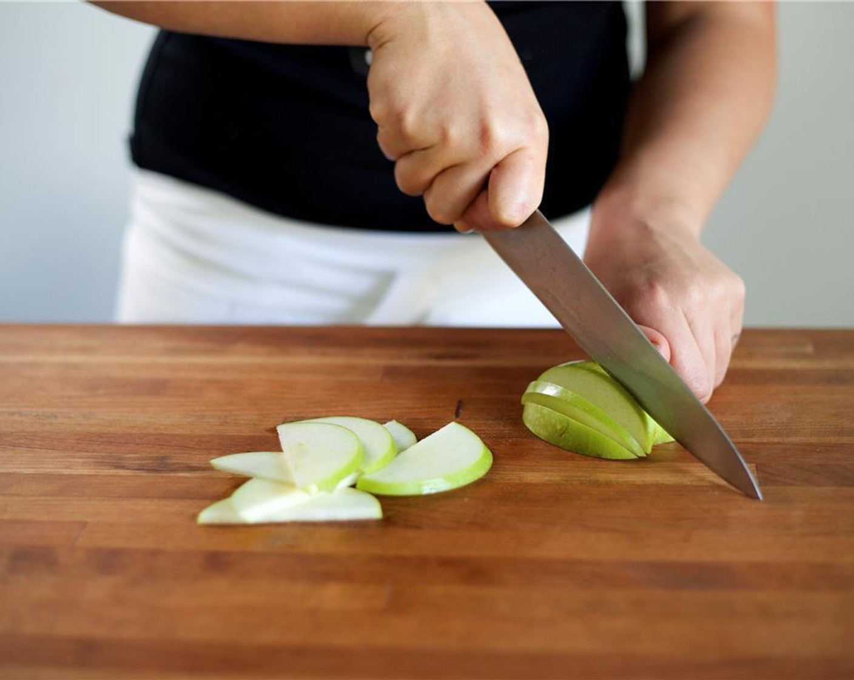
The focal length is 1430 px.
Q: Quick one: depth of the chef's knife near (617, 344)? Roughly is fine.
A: 72 centimeters
